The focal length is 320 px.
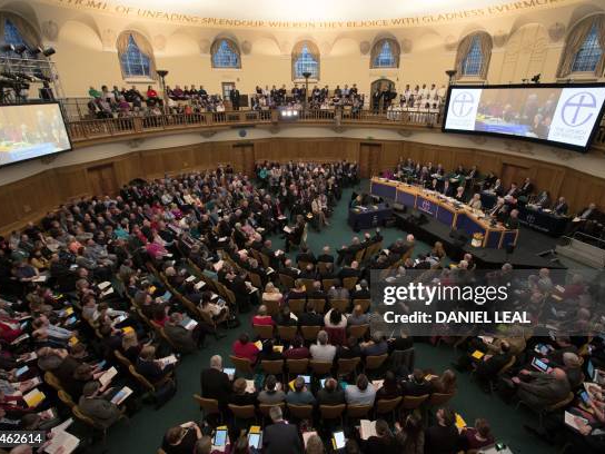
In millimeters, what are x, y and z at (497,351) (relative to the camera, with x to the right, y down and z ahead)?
(3497, 2221, 5704)

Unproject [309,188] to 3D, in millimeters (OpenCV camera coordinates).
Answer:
(331, -1713, 14426)

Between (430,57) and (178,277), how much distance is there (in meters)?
19.2

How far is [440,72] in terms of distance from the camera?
62.2 ft

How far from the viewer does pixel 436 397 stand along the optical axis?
502cm

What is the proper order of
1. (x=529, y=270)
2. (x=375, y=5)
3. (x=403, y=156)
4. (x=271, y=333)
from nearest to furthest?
(x=271, y=333), (x=529, y=270), (x=375, y=5), (x=403, y=156)

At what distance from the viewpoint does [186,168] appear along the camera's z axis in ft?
59.7

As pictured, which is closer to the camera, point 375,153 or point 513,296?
point 513,296

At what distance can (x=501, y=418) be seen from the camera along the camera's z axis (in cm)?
544

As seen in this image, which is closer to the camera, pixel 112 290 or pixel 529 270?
pixel 112 290

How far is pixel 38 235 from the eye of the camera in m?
10.2

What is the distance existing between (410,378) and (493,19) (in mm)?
18679

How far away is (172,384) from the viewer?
5906 mm

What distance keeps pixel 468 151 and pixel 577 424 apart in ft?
47.2

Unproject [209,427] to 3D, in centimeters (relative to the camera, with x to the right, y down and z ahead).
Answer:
(-150, 324, 524)

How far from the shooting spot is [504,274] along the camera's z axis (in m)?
7.81

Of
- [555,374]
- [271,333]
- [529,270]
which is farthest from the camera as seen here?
[529,270]

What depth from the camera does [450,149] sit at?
55.8ft

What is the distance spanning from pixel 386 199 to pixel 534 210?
5.72 m

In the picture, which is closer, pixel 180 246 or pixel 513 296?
pixel 513 296

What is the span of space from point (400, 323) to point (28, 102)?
12563 mm

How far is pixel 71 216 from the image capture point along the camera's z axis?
443 inches

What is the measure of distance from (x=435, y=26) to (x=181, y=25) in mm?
14250
